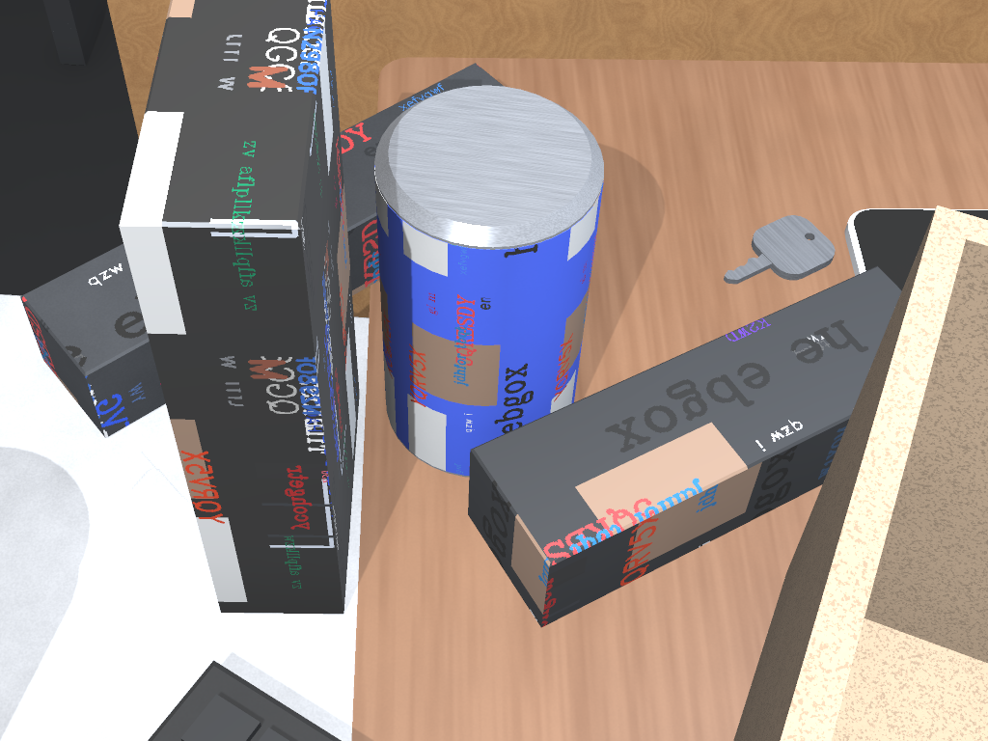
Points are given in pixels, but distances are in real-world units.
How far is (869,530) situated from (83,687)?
0.259 meters

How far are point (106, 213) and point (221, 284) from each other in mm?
1417

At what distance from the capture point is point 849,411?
1.436 ft

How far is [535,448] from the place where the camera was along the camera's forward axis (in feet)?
1.394

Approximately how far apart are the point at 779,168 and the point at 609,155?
0.231 ft

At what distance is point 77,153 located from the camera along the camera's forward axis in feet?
5.624

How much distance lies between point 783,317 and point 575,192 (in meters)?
0.116

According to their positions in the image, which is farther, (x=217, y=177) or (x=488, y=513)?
(x=488, y=513)

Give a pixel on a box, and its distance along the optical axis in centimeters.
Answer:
[252,292], 30.9 centimeters

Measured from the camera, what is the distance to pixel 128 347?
44.9cm

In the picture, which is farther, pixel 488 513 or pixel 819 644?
pixel 488 513

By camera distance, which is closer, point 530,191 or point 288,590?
point 530,191

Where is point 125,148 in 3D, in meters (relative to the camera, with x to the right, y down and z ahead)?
(-0.466, -0.282, 1.724)

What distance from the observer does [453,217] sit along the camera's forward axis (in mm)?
371

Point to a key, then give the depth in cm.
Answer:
[785,251], 53.0 cm

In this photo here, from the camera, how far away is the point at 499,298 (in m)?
0.388

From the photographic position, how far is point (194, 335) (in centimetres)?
32.1

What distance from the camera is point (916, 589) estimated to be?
1.350 ft

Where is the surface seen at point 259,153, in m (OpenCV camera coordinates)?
(-0.053, -0.049, 0.306)
